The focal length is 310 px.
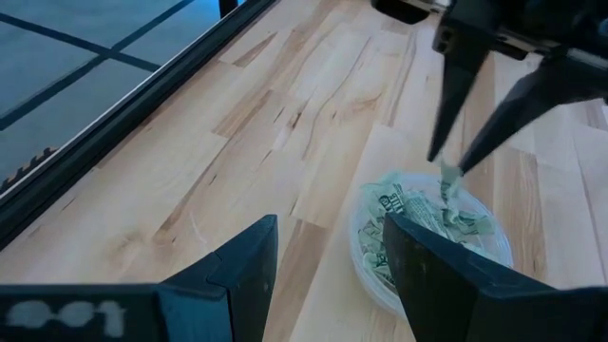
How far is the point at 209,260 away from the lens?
0.071 meters

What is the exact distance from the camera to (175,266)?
23.2 cm

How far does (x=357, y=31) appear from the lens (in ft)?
1.538

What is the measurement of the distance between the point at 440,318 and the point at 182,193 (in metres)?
0.245

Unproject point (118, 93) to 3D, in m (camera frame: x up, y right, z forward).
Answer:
(0.417, -0.969, 1.575)

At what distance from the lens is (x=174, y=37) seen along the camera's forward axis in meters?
1.957

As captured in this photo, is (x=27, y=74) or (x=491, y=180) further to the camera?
(x=27, y=74)

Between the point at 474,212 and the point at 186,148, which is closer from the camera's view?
the point at 474,212

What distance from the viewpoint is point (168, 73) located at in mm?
348

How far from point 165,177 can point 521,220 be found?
32.6 centimetres

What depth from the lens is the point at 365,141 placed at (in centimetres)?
32.7

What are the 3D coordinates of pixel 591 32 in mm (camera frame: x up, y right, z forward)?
(68, 137, 147)

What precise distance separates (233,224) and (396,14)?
0.201m

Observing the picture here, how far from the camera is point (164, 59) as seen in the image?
1.792m

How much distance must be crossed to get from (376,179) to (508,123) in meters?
0.140

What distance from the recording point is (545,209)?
0.287 m

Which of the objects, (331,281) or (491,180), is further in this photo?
(491,180)
